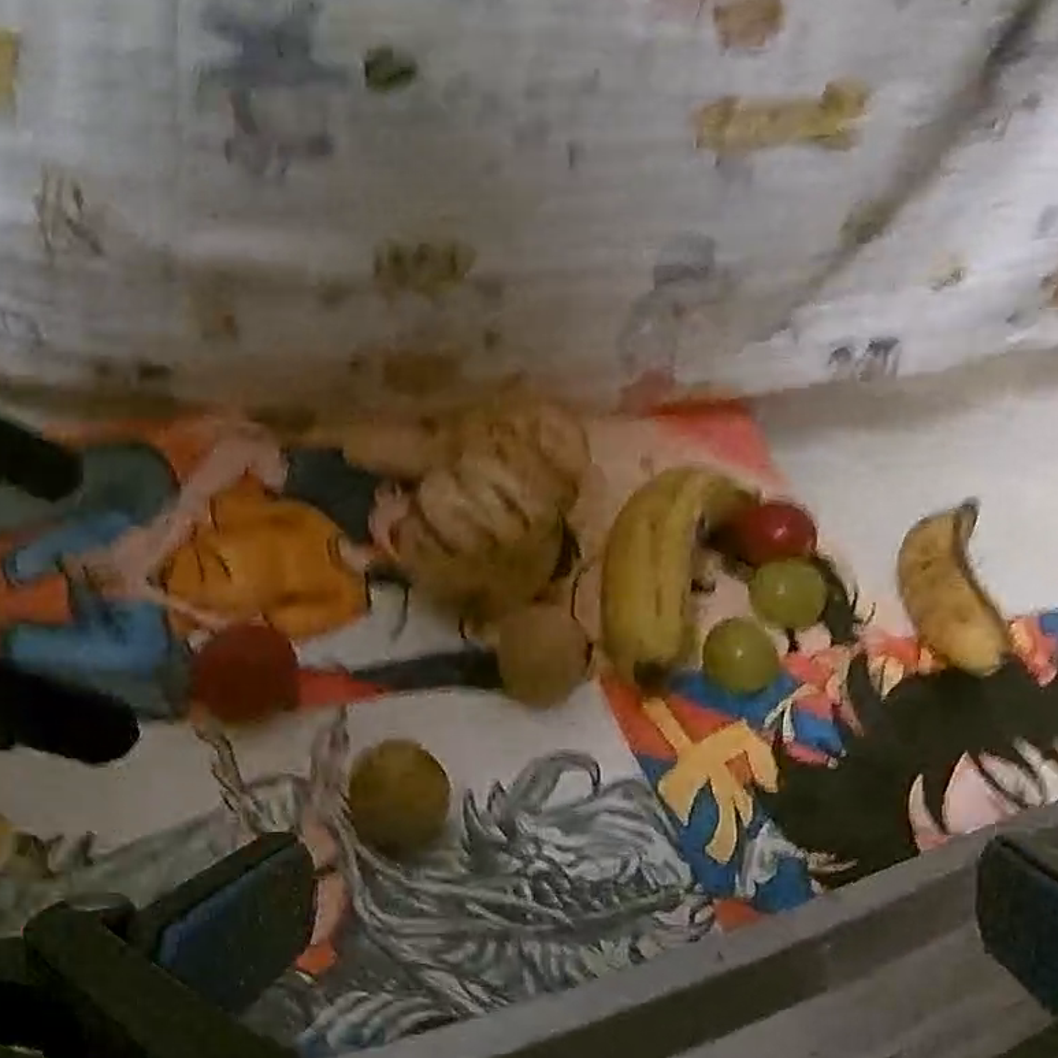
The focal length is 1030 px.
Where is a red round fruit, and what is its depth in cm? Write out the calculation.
Location: (767, 533)
Endpoints: (725, 538), (815, 524)
Size in the image = sqrt((815 - 725)**2 + (538 - 524)**2) = 91 px
Physical size ~ 3.5 cm
Distance = focal length * physical size / size in the image = 1030 * 3.5 / 91 = 39.6 cm
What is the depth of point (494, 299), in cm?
36.6
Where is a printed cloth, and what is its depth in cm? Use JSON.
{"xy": [356, 26], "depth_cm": 28.6}
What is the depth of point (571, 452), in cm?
36.1
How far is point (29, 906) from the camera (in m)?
0.207
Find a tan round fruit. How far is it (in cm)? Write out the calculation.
Location: (394, 791)
Endpoints: (398, 739), (398, 857)
Size in the image = 857 - 739 = 118 px
Physical size ~ 3.1 cm
Distance = focal length * physical size / size in the image = 1030 * 3.1 / 118 = 27.1 cm
